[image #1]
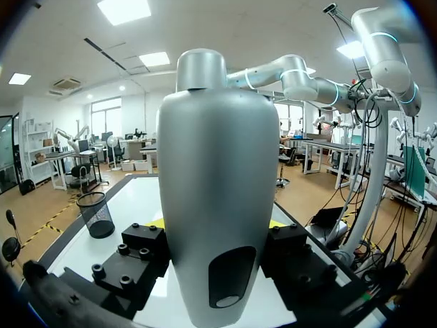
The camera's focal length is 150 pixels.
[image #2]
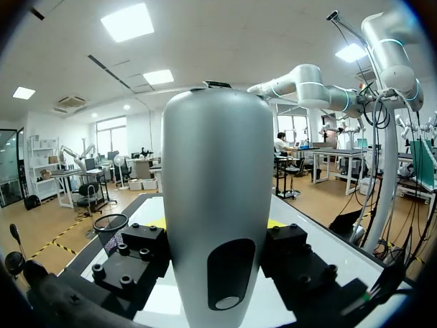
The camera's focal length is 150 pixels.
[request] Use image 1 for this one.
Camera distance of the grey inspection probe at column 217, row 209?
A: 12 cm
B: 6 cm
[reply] B
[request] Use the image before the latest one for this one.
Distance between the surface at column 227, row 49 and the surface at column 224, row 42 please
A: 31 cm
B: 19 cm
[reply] A
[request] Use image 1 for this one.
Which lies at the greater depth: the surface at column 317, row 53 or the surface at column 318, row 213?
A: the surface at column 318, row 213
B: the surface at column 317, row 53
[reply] B
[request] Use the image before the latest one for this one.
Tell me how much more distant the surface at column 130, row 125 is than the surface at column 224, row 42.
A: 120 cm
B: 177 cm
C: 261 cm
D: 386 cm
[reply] C
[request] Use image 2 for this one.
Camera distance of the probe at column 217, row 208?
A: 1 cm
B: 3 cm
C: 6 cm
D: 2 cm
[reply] C
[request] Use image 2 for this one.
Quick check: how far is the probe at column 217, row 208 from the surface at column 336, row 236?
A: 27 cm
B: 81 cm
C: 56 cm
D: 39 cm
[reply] D
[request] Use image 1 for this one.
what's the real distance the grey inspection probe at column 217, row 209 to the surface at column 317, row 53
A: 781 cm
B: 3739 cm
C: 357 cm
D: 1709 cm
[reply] C
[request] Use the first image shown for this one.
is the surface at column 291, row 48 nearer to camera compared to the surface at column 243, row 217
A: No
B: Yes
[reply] A
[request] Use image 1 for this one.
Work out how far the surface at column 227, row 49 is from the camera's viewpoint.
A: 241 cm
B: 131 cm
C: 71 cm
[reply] A
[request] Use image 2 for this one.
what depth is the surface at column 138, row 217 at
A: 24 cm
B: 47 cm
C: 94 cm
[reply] B
